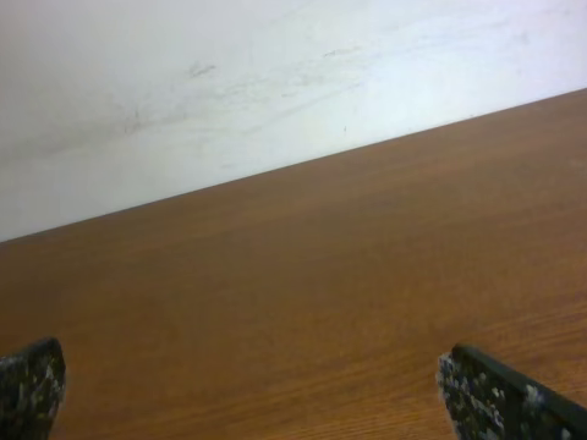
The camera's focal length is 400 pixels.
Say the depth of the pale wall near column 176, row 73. 54.2 centimeters.
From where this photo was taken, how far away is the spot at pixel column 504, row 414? 7.9 centimeters.
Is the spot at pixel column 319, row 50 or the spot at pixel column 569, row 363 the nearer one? The spot at pixel column 569, row 363.
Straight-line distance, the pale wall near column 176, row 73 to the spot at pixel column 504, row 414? 56.0 centimeters.
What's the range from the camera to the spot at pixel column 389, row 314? 32.6 centimeters.
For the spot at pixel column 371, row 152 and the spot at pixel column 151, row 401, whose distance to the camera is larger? The spot at pixel column 371, row 152.
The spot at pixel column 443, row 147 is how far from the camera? 56.9 centimeters.
